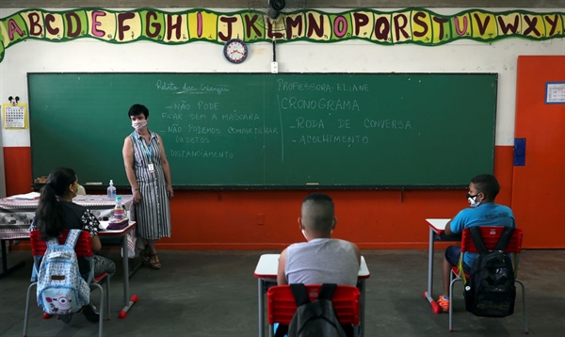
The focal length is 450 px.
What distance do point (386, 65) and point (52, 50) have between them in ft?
12.1

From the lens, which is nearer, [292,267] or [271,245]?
[292,267]

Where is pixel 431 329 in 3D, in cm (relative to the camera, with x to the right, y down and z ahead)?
(107, 115, 318)

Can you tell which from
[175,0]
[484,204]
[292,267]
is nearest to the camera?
[292,267]

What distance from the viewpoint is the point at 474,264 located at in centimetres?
285

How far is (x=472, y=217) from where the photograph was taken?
2973mm

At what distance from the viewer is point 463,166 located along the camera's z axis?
499 cm

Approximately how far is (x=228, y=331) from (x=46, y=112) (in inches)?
131

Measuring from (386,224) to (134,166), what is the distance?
9.26ft

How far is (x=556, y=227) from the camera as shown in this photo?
5.11 metres

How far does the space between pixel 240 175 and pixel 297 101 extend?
104 cm

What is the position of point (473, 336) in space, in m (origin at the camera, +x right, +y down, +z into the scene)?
(1.31, 1.16, 3.07)

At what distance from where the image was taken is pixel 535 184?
505 cm

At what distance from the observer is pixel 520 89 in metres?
4.93

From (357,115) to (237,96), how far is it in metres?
1.34

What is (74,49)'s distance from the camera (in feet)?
16.0

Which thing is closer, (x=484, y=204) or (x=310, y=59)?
(x=484, y=204)

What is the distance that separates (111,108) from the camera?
16.0 feet

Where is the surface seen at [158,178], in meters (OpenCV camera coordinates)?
(-1.20, 0.10, 4.32)

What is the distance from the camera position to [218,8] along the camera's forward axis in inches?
191

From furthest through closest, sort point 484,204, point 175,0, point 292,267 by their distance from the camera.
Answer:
point 175,0 → point 484,204 → point 292,267

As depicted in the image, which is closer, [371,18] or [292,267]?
[292,267]

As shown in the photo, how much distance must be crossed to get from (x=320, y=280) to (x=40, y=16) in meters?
4.58
